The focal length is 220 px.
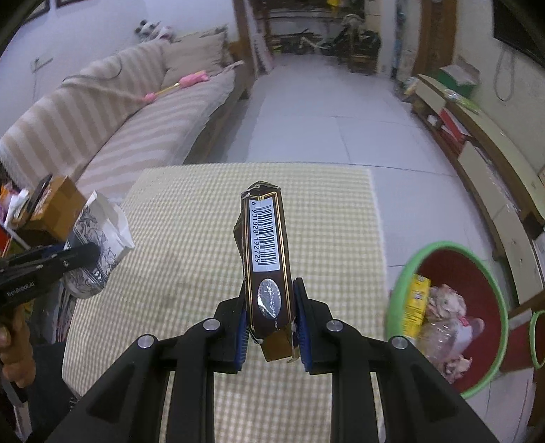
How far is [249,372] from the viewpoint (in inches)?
8.26

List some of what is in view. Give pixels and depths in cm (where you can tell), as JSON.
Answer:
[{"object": "dark carton", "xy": [267, 255], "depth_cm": 9.6}, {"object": "green-rimmed bin", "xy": [483, 380]}]

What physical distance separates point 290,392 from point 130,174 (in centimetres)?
69.7

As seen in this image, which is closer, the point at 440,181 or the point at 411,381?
the point at 411,381

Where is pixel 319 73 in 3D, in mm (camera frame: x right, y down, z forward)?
(582, -1852, 2202)

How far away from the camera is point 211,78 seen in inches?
46.01

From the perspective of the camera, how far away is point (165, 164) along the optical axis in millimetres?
617

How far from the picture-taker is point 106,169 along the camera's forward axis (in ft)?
2.08

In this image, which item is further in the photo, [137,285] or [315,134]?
[315,134]

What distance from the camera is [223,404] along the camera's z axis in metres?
0.18

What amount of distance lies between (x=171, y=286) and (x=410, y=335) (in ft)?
1.16

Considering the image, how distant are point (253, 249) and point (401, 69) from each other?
3165 millimetres

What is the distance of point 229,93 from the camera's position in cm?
121.0

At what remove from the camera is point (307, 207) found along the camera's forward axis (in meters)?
0.35

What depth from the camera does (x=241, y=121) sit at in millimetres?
1477

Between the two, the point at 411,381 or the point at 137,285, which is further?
the point at 137,285

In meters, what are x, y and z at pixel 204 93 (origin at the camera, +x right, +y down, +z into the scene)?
(-0.362, -0.687, 0.971)

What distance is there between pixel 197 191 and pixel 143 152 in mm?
440
